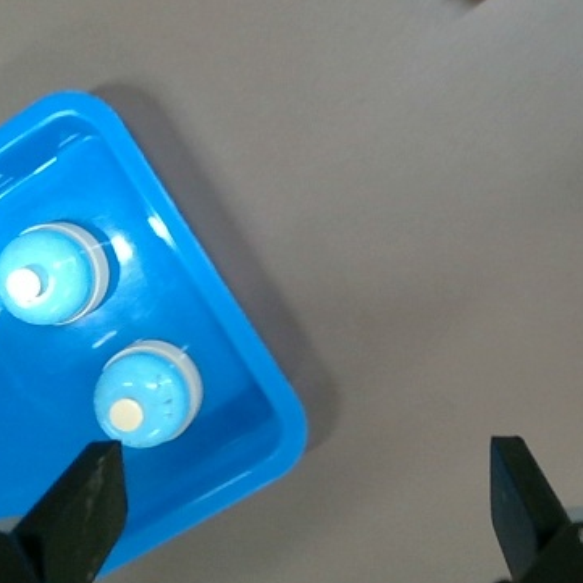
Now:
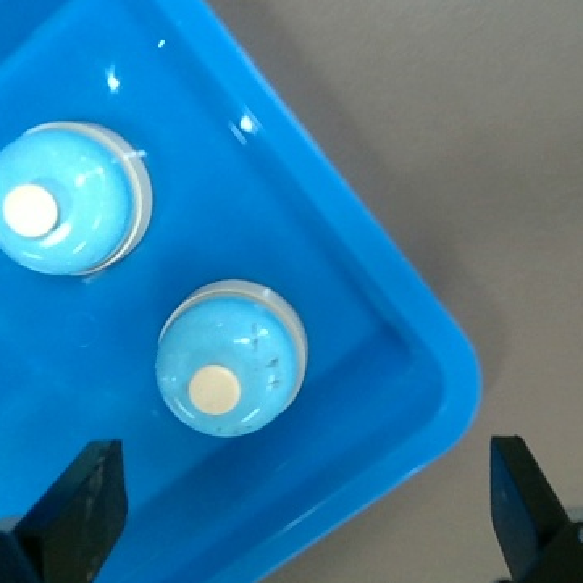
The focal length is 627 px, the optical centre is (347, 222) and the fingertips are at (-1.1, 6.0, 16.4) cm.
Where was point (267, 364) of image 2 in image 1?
[163, 402]
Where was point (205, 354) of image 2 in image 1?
[124, 390]
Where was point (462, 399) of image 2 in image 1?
[291, 445]
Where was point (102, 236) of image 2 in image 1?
[70, 302]
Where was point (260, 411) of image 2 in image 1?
[159, 432]
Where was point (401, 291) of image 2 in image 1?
[257, 365]
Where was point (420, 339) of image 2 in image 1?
[268, 399]
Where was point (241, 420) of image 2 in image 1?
[145, 437]
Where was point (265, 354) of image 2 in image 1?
[163, 395]
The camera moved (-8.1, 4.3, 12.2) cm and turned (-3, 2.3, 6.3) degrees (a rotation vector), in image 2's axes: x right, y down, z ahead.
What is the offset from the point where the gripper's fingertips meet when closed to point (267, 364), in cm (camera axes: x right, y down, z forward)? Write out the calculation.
Match in image 1: (163, 402)
Lens distortion: small
Corrected for the turn = (163, 402) rotated by (3, -2.3, -6.3) degrees = (157, 389)
Parallax in x = 157 − 267 = -110 px
Pixels from centre = 157 − 347 = -190 px
Depth = (focal length × move right − pixels from centre × move ahead) ÷ parallax = (627 × (-8.1) − (-190) × 12.2) ÷ (-110) = (-5078.7 − (-2318)) ÷ (-110) = -2760.7 ÷ (-110) = 25.1 cm
Right of the camera = (x − centre x) × depth ÷ focal length = (267 − 347) × 25.1 ÷ 627 = -3.2 cm
Down from the camera = (y − centre y) × depth ÷ focal length = (364 − 222) × 25.1 ÷ 627 = 5.7 cm
Offset = (right, down, depth) − fingertips = (-3.2, 5.7, 25.1) − (-1.1, 6.0, 16.4) = (-2.1, -0.3, 8.7) cm
Between the fingers? no
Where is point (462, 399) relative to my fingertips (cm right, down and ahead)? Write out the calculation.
Match in image 1: (291, 445)
Lens distortion: small
Corrected for the turn = (291, 445) rotated by (3, -2.3, -6.3) degrees = (289, 416)
Parallax in x = 289 − 462 = -173 px
Pixels from centre = 289 − 347 = -58 px
Depth = (focal length × move right − pixels from centre × move ahead) ÷ parallax = (627 × (-8.1) − (-58) × 12.2) ÷ (-173) = (-5078.7 − (-707.6)) ÷ (-173) = -4371.1 ÷ (-173) = 25.3 cm
Right of the camera = (x − centre x) × depth ÷ focal length = (462 − 347) × 25.3 ÷ 627 = 4.6 cm
Down from the camera = (y − centre y) × depth ÷ focal length = (399 − 222) × 25.3 ÷ 627 = 7.1 cm
Offset = (right, down, depth) − fingertips = (4.6, 7.1, 25.3) − (-1.1, 6.0, 16.4) = (5.7, 1.1, 8.9) cm
Between the fingers? no
